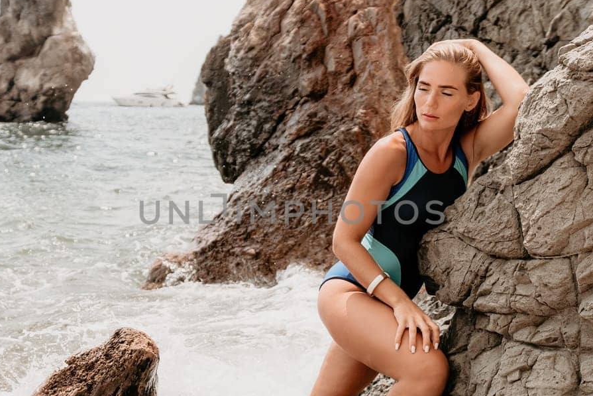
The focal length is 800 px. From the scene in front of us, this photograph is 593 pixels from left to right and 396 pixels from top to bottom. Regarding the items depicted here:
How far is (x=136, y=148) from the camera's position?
109 ft

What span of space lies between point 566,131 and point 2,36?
4269cm

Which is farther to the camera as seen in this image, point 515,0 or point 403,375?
point 515,0

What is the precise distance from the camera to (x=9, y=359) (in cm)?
761

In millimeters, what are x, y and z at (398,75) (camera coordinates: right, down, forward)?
(1148, -1370, 9000)

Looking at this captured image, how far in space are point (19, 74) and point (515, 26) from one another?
38506 mm

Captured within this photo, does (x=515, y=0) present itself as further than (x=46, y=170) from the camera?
No

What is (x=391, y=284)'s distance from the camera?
357 centimetres

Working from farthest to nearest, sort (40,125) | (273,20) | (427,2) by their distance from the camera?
(40,125)
(273,20)
(427,2)

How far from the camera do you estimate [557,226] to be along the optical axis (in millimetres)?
3258

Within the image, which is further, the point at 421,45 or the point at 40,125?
the point at 40,125

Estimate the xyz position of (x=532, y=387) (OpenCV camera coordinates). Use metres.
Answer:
(0.99, 0.80, 3.36)

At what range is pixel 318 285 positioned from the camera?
9.34 m

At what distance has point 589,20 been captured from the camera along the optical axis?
565cm

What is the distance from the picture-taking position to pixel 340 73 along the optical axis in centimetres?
940

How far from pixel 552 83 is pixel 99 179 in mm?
20756

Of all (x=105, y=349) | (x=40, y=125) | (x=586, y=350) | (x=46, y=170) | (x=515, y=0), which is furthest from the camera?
(x=40, y=125)

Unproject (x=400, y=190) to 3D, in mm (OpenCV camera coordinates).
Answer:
(482, -33, 3701)

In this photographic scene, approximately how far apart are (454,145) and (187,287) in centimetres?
660

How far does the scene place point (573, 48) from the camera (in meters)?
3.33

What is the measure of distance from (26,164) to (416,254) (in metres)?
23.6

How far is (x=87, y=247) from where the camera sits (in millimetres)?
13560

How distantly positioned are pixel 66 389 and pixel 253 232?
493cm
